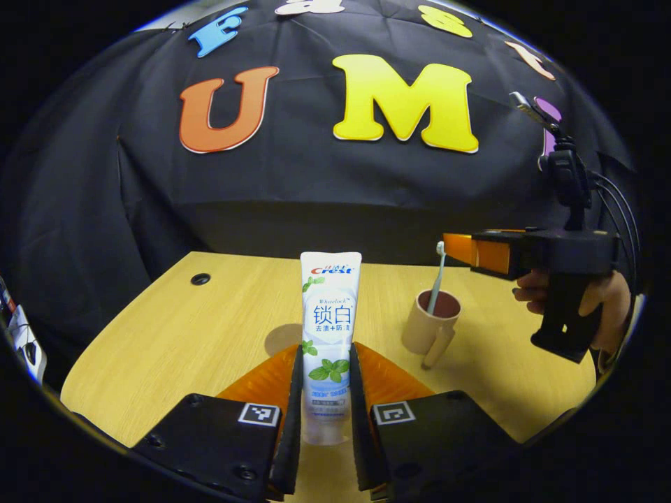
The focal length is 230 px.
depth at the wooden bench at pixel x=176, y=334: 299 mm.
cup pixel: x=432, y=322
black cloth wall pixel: x=301, y=181
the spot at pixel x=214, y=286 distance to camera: 443 mm.
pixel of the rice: Rice not found.
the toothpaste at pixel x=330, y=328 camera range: 124 mm.
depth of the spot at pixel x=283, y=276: 501 mm.
